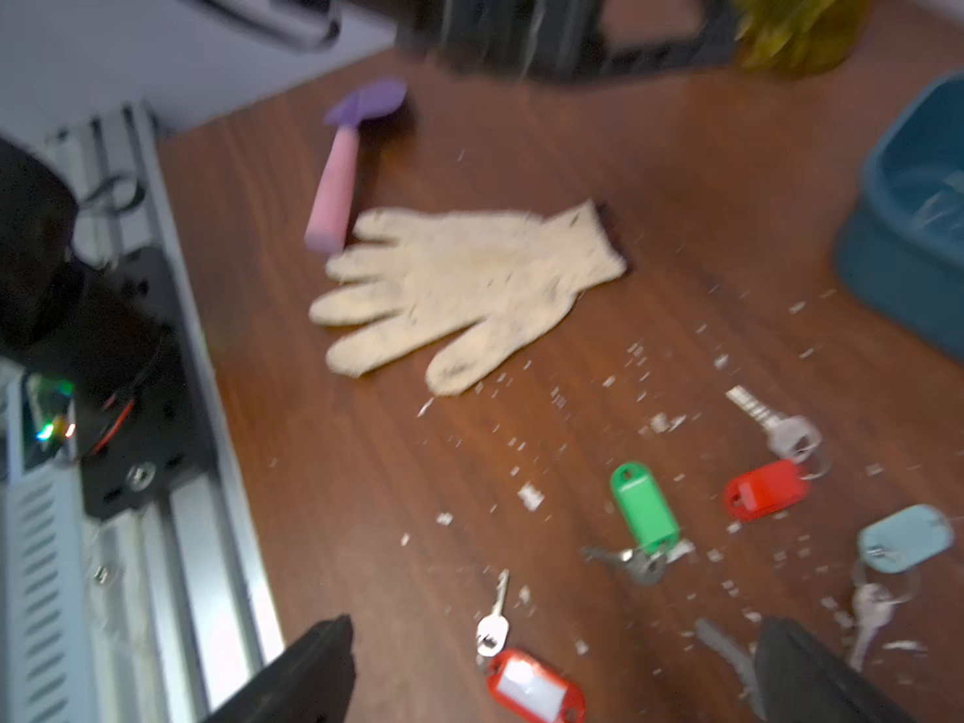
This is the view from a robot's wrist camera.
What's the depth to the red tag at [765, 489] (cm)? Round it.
Roughly 24 centimeters.
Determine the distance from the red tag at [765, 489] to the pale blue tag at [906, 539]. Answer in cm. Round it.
Straight line: 7 centimeters.
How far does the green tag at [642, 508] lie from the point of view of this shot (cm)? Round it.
It's 24 centimeters away.
